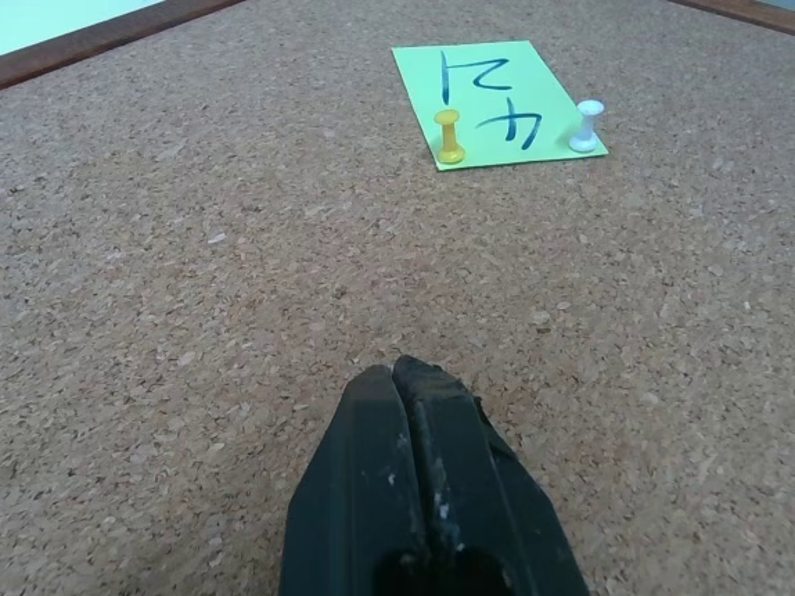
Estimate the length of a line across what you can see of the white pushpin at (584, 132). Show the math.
Physical size: about 1.4 cm
Edges: (582, 151), (590, 100)
Size in the image = sqrt((590 - 582)^2 + (151 - 100)^2) = 52 px
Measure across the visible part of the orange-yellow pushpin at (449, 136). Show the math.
Physical size: about 1.4 cm
Edges: (447, 109), (452, 162)
Size in the image = sqrt((452 - 447)^2 + (162 - 109)^2) = 53 px
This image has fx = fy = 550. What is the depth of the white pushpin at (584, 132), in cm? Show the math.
Depth = focal length * physical size / size in the image = 550 * 1.4 / 52 = 14.8 cm
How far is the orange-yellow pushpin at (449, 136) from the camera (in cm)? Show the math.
Depth = focal length * physical size / size in the image = 550 * 1.4 / 53 = 14.5 cm
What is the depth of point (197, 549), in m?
0.09
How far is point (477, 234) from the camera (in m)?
0.14
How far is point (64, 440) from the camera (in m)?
0.10
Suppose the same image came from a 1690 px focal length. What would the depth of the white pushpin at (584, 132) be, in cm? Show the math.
Depth = focal length * physical size / size in the image = 1690 * 1.4 / 52 = 45.5 cm
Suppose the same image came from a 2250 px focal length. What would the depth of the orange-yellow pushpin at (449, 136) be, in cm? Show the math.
Depth = focal length * physical size / size in the image = 2250 * 1.4 / 53 = 59.4 cm
